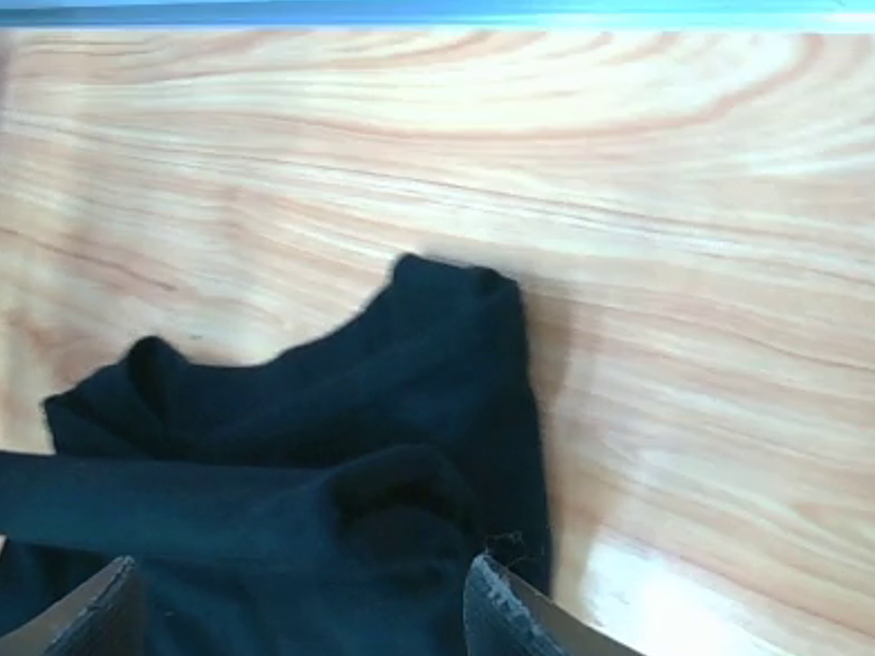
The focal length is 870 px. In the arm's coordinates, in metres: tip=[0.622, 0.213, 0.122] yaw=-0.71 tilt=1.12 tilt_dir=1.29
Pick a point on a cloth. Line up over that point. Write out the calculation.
Cloth: at (305, 500)
Going straight down, the gripper lands at: (556, 567)
Offset right in the image ≈ -0.041 m
Offset up in the image ≈ 0.017 m
Image right, in the arm's axes = (cos(yaw), sin(yaw)) = (cos(-0.71), sin(-0.71)) = (0.758, -0.652)
Image up, in the arm's axes = (-sin(yaw), cos(yaw)) = (0.652, 0.758)
Move = offset right × image right + offset up × image up = -0.041 × (0.758, -0.652) + 0.017 × (0.652, 0.758) = (-0.020, 0.040) m
New position = tip + move = (0.622, 0.213) + (-0.020, 0.040) = (0.602, 0.253) m
Length of the move = √((-0.020)² + 0.040²) = 0.045 m
Lined up before moving (within 0.02 m)? 0.045 ≥ 0.02, so no
